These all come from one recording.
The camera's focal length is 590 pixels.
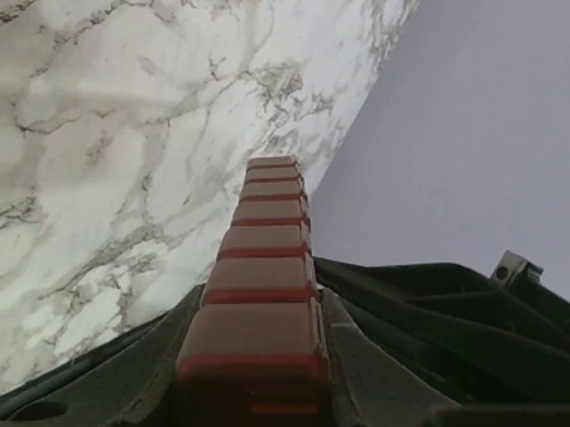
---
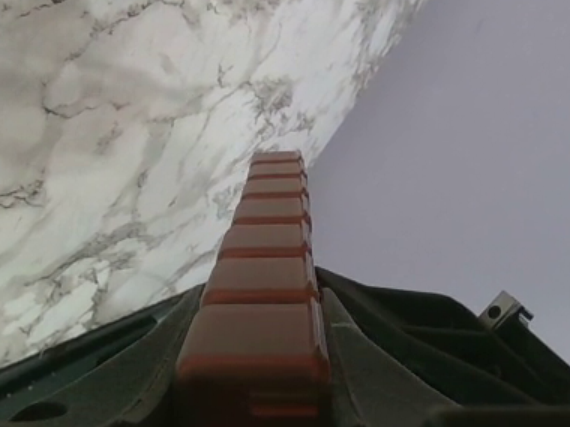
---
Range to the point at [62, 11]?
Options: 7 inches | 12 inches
7 inches
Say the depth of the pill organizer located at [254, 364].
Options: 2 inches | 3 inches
3 inches
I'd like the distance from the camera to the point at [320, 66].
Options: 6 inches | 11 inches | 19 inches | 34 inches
19 inches
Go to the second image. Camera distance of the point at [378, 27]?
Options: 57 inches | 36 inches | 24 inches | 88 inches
24 inches
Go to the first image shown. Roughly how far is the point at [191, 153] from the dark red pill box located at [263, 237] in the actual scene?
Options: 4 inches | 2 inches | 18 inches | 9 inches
9 inches
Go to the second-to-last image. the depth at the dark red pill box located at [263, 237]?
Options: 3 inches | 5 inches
5 inches
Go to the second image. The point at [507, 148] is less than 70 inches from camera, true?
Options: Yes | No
Yes
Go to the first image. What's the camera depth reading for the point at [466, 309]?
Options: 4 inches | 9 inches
9 inches
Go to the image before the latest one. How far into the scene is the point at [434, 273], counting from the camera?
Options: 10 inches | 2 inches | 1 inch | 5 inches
10 inches
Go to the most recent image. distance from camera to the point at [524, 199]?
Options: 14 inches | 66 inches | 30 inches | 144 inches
30 inches
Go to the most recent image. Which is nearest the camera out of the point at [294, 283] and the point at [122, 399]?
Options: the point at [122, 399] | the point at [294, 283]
the point at [122, 399]
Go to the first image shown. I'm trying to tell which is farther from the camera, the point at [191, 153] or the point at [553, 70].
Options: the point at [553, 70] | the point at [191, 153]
the point at [553, 70]
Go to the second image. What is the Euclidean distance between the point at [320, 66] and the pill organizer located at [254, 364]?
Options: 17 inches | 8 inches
17 inches
